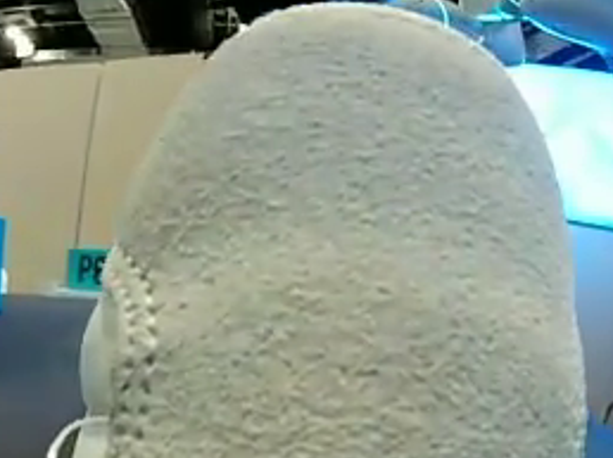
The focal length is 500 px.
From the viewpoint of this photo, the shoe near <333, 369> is 4.8cm away.
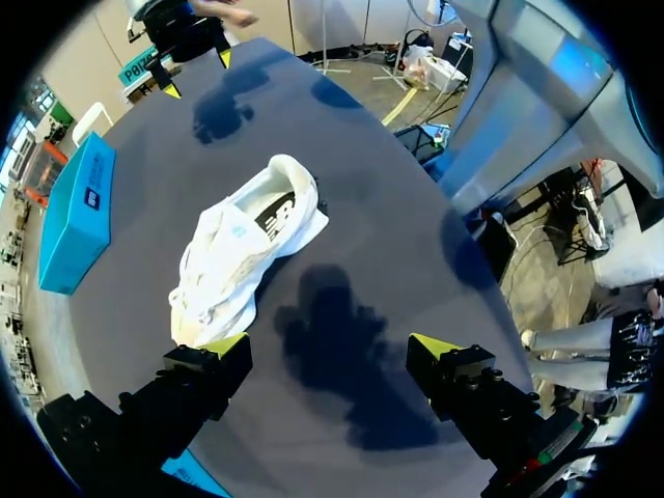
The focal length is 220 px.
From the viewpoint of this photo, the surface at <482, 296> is 29.2cm away.
